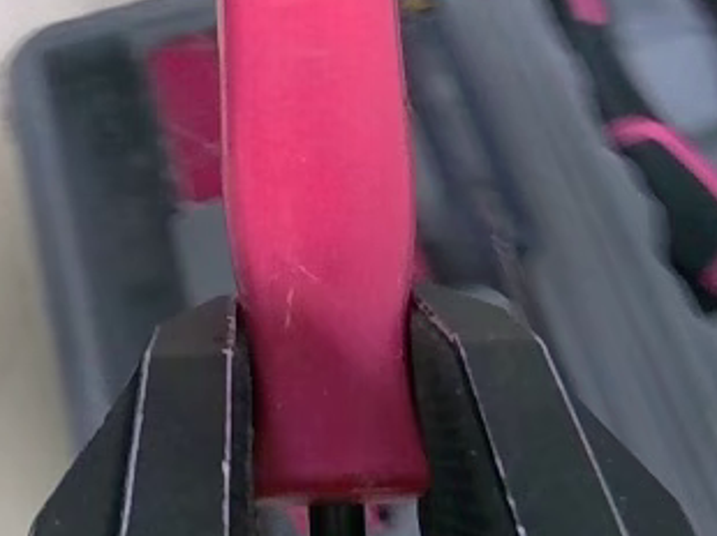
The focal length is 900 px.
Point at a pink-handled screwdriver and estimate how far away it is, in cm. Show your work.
Pixel: (306, 105)
Edge pixels: (239, 300), (410, 286)
Apparent span = √((410 − 239)² + (300 − 286)²) = 172 px
Real span ≈ 1.8 cm
Depth = focal length × real span ÷ apparent span = 900 × 1.8 ÷ 172 = 9.4 cm
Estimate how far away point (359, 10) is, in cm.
10.1
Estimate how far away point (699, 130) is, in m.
0.198
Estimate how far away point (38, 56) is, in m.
0.221
